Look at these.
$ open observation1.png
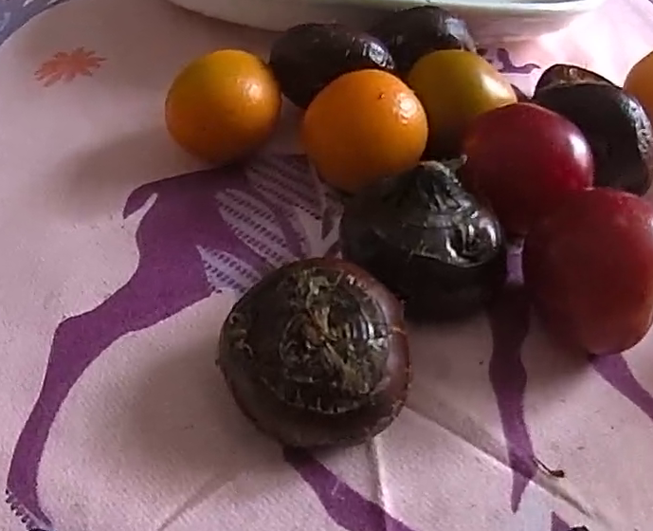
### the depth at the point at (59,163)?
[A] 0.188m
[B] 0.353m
A

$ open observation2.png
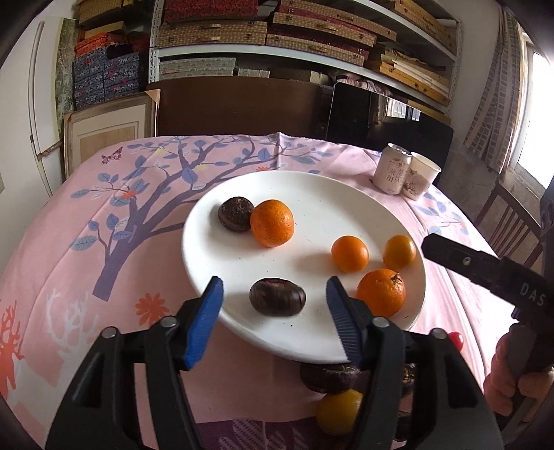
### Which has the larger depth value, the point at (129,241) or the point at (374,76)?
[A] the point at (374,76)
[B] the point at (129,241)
A

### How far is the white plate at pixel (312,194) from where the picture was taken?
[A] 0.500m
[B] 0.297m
B

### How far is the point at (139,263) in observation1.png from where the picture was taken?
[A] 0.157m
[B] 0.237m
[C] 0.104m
A

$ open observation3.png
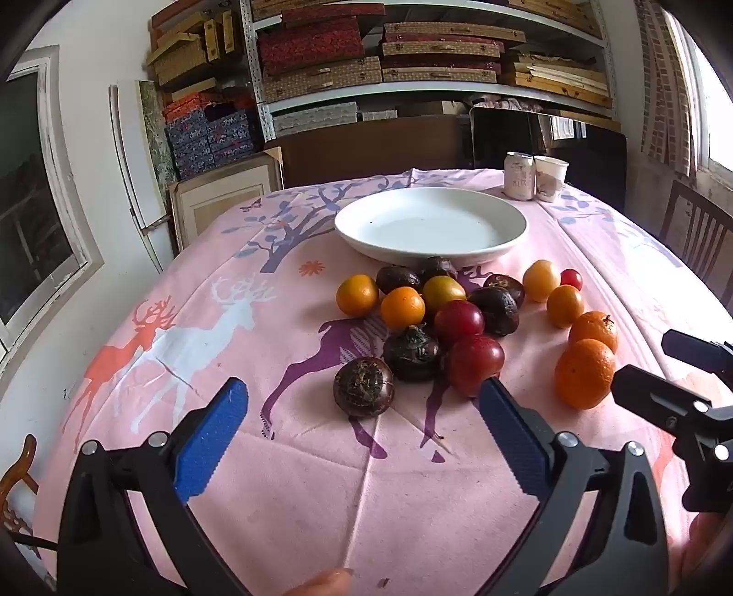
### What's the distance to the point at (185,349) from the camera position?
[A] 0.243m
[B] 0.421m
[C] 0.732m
A

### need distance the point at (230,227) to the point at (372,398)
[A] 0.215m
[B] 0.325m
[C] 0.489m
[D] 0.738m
C

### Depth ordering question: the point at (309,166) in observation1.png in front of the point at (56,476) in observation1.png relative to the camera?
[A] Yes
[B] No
B

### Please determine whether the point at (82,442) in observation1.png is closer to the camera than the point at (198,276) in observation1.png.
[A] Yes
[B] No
A

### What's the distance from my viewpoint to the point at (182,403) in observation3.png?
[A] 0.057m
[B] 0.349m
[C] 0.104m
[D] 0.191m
D

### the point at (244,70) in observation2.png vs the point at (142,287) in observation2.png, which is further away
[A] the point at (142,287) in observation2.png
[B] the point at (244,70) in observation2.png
B

